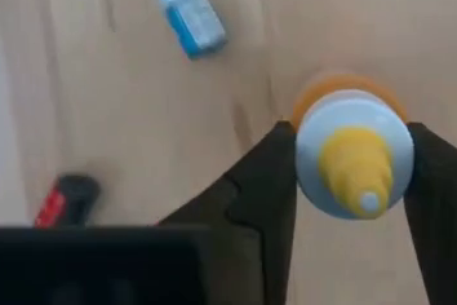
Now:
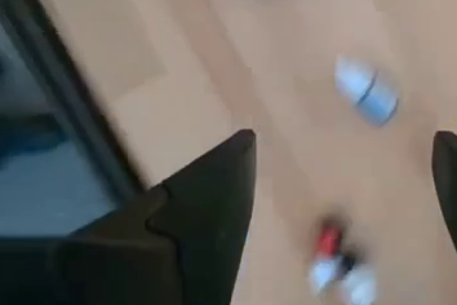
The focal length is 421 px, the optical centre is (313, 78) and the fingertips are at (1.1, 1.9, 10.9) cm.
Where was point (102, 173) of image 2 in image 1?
out of view
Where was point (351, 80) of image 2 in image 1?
out of view
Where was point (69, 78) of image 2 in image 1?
out of view
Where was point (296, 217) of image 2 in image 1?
[36, 167]
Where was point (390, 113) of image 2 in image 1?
[214, 42]
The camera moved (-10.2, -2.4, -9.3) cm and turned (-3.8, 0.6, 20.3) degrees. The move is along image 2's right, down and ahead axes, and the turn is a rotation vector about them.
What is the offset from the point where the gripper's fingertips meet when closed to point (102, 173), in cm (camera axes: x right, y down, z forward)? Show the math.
Match in image 1: out of view, so can't triangulate
Estimated depth ≈ 28.0 cm
Right of the camera ≈ -14.2 cm
Down from the camera ≈ 6.4 cm
From the fingertips = (right, down, depth) - fingertips = (-14.2, 6.4, 28.0) - (1.1, 1.9, 10.9) = (-15.3, 4.5, 17.1) cm
Is that point where the fingertips would close? no
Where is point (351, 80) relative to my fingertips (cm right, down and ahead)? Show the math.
Match in image 1: out of view, so can't triangulate
Estimated depth ≈ 26.9 cm
Right of the camera = (x - centre x) × depth / focal length = (351 - 313) × 26.9 / 421 = 2.4 cm
Down from the camera = (y - centre y) × depth / focal length = (80 - 78) × 26.9 / 421 = 0.1 cm
From the fingertips = (right, down, depth) - fingertips = (2.4, 0.1, 26.9) - (1.1, 1.9, 10.9) = (1.3, -1.8, 16.0) cm
Is that point where the fingertips would close? no
